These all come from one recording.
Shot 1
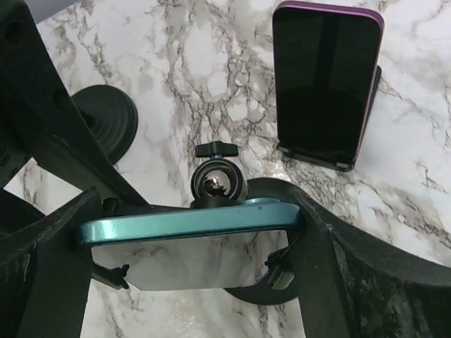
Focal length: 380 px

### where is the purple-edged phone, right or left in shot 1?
Right

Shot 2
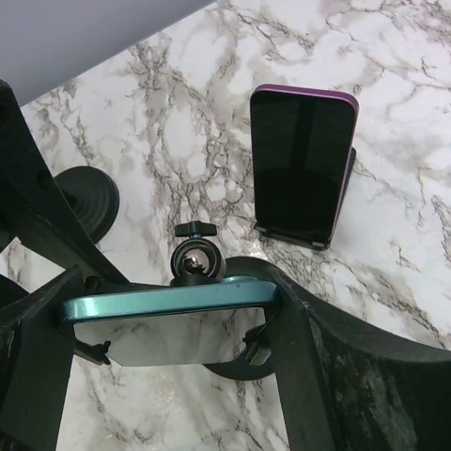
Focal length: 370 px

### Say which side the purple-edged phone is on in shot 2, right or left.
Right

